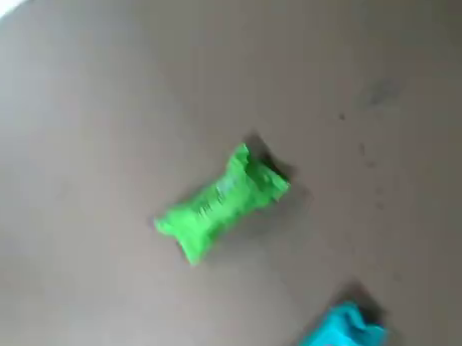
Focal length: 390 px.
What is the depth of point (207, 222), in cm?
35.6
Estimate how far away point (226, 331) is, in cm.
41.8
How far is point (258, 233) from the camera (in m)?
0.400
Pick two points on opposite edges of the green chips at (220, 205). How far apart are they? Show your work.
Real size ~ 12.4 cm
Endpoints: (178, 244), (270, 161)
Apparent size = sqrt((270 - 178)**2 + (244 - 161)**2) = 124 px
